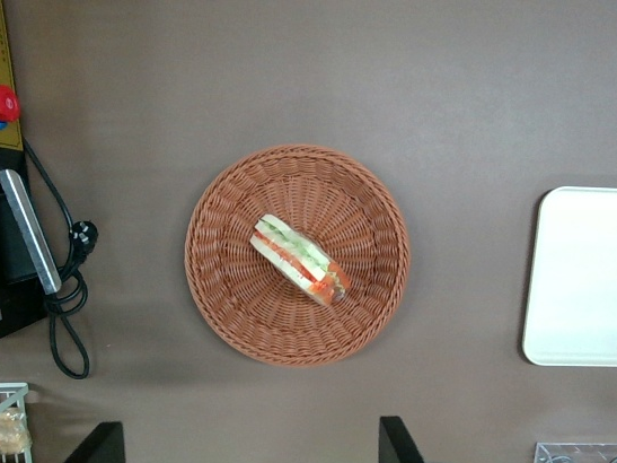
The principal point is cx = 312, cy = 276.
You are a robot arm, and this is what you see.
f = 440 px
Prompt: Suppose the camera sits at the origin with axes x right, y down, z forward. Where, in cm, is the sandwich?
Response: (-1.5, -2.1, 51.9)

